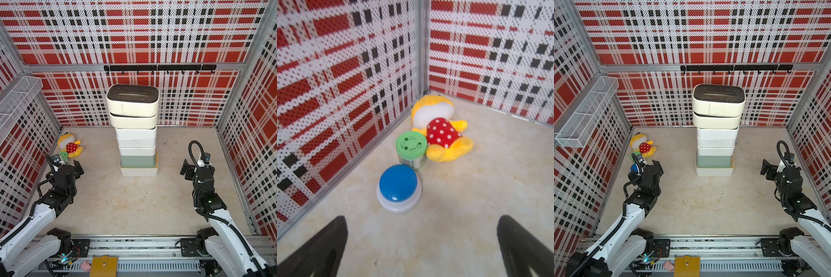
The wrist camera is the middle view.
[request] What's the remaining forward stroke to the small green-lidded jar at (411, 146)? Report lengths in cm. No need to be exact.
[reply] About 22 centimetres.
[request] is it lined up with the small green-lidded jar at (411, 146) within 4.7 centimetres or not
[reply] Nope.
